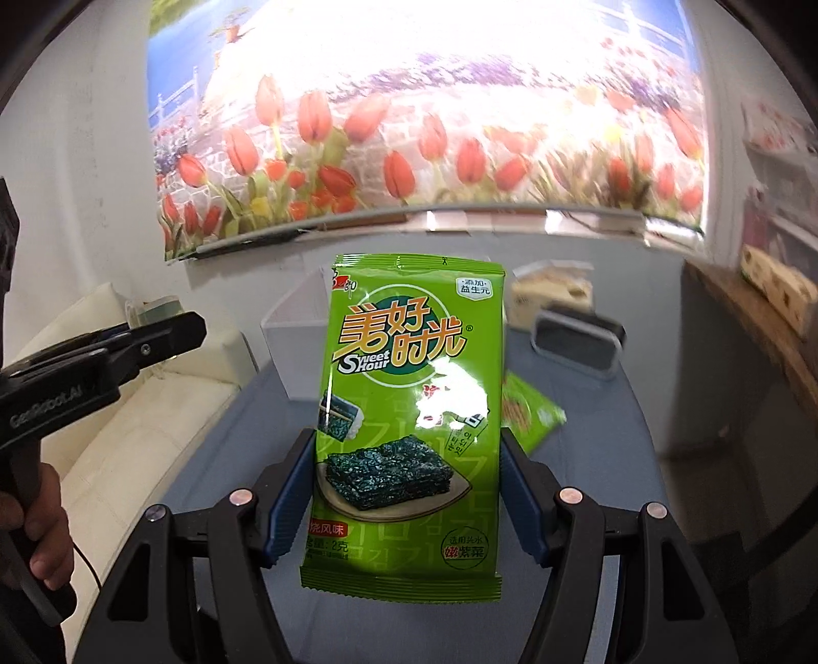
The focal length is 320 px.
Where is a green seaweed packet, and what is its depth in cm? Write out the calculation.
Position in the image: (409, 409)
Edges: (318, 425), (500, 431)
Size in the image = √((500 - 318)² + (431 - 425)²) = 182 px
Actual size ≈ 6.6 cm
Distance from the camera = focal length · actual size / size in the image = 320 · 6.6 / 182 = 11.6 cm
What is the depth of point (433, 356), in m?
0.117
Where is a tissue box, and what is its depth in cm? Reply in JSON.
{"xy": [551, 291], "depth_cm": 44.6}
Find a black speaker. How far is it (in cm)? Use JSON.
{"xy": [577, 337], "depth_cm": 38.6}
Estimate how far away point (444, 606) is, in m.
0.190
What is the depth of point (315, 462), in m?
0.106
